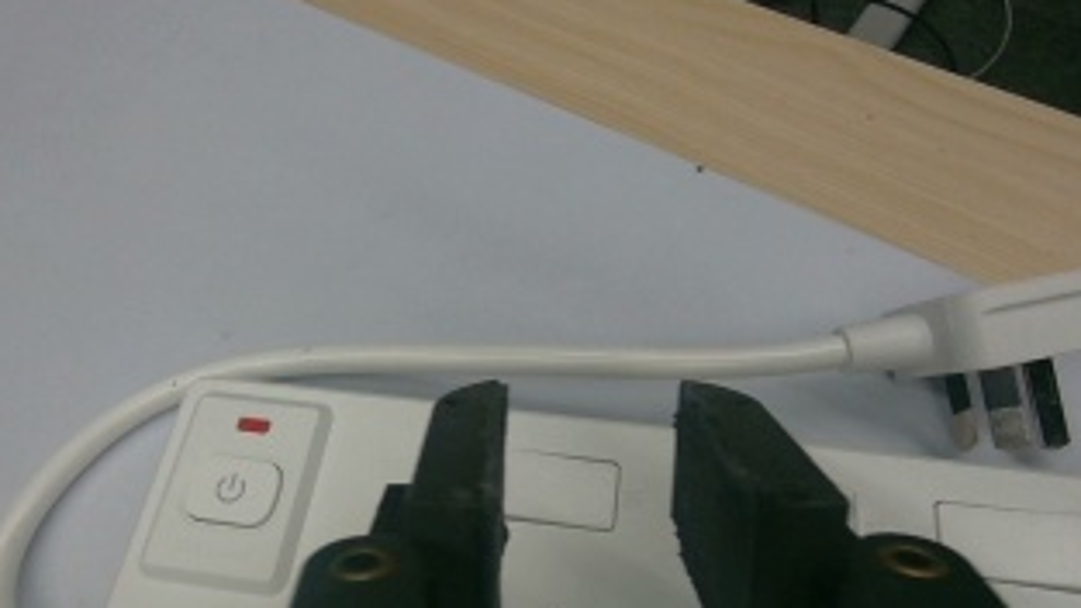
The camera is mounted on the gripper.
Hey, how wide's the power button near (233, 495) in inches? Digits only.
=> 0.7
